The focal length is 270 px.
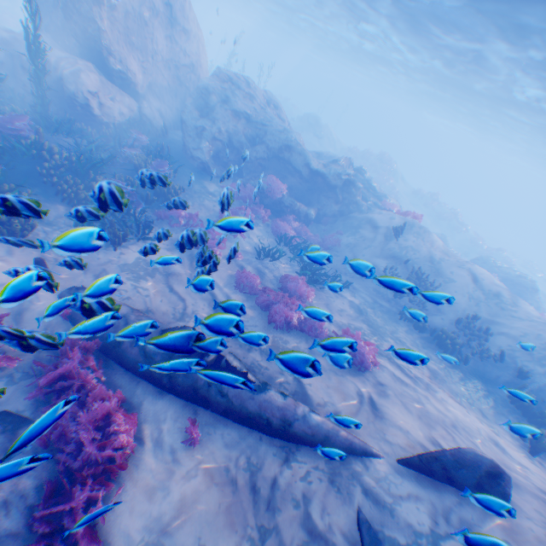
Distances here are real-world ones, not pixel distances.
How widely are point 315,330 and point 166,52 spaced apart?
18244 millimetres

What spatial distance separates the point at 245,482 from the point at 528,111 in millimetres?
34462

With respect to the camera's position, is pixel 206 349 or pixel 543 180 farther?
pixel 543 180

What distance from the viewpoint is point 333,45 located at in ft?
124

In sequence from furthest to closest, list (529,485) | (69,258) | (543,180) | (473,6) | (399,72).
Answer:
(543,180) > (399,72) > (473,6) > (529,485) > (69,258)

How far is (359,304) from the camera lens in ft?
41.1

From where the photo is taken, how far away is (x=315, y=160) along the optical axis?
16641 mm

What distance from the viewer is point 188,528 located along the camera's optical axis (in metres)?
4.30

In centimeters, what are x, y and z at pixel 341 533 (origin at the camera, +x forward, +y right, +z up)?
(439, 111, -420)

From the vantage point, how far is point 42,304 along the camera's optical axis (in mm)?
6648

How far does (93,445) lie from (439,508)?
20.1 feet

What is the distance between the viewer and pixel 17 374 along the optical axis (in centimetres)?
547

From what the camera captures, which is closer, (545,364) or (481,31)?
(545,364)

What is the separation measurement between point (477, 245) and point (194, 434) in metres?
37.1

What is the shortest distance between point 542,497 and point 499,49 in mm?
21994

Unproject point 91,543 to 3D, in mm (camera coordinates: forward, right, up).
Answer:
(3863, -2565, -3821)

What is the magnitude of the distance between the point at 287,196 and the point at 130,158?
7949mm

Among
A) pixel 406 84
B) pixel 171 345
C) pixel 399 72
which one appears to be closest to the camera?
pixel 171 345

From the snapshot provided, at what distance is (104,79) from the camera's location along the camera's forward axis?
45.0 ft

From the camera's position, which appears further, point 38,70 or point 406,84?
point 406,84

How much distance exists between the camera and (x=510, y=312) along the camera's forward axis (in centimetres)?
1227

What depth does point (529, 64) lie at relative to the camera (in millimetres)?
15961

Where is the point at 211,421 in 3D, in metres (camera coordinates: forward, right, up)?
(5.82, -1.32, -3.15)
